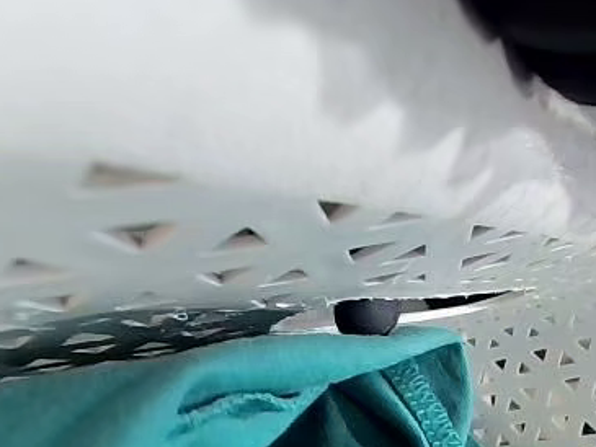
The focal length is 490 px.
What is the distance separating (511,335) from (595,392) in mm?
34

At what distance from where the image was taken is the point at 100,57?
0.040m

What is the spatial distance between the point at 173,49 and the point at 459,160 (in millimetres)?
38

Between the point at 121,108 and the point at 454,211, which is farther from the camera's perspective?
the point at 454,211

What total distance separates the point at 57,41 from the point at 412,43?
0.034 m

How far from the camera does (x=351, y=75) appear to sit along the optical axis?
0.051m

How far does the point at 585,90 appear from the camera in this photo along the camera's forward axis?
2.38 inches

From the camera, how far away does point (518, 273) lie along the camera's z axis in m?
0.116

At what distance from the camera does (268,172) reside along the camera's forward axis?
0.168 ft

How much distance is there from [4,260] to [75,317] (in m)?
0.020

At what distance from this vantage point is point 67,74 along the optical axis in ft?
0.130

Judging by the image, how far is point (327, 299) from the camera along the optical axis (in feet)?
0.309

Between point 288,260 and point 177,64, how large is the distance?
0.108 ft

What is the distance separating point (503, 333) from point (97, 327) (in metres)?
0.159

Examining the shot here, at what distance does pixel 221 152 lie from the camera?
0.158 ft

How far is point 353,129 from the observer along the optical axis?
0.054 meters

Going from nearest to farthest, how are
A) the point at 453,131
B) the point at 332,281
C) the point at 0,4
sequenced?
1. the point at 0,4
2. the point at 453,131
3. the point at 332,281

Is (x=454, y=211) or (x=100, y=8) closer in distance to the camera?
(x=100, y=8)

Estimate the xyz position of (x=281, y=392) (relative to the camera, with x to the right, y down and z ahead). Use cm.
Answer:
(-0.3, 2.9, 8.1)

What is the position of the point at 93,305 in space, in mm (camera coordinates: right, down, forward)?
(-28, 11, 68)

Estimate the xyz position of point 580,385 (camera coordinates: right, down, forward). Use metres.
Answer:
(0.101, 0.058, 0.166)

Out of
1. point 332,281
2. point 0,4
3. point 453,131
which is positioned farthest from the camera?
point 332,281
